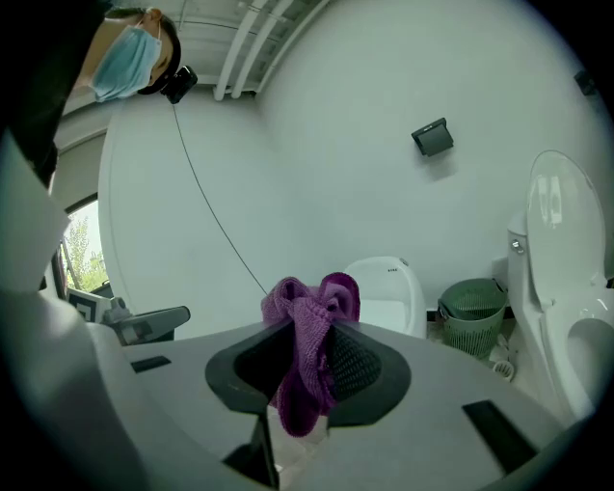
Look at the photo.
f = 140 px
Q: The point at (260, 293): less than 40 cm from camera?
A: Nope.
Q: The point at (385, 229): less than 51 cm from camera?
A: Nope.
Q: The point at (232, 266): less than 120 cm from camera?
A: Yep.
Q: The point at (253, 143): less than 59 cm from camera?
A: Nope.
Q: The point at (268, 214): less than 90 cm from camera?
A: Nope.
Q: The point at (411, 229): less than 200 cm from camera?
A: Yep.
